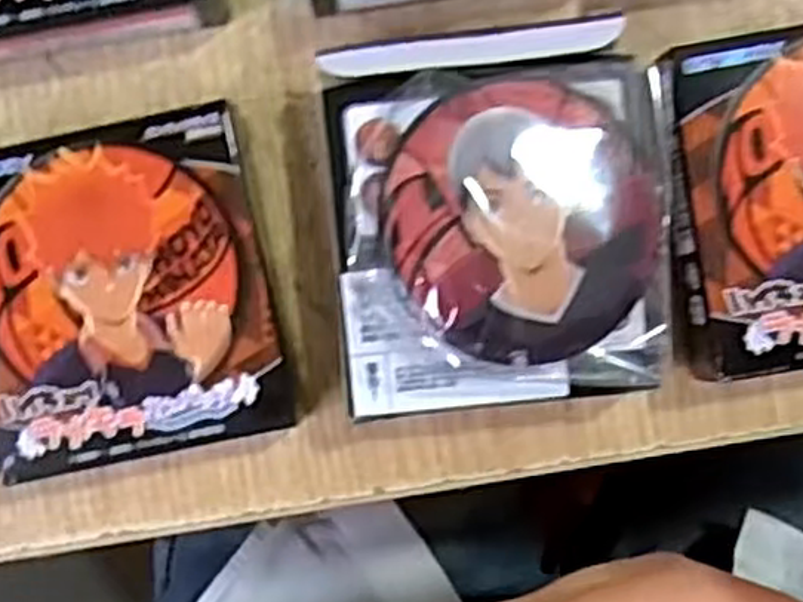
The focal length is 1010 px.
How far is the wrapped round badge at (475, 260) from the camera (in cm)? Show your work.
Opposite edges: (489, 66), (489, 406)
Physical size: about 6.7 cm
Size in the image = 406 - 66 = 340 px
Distance = focal length * physical size / size in the image = 1010 * 6.7 / 340 = 19.9 cm
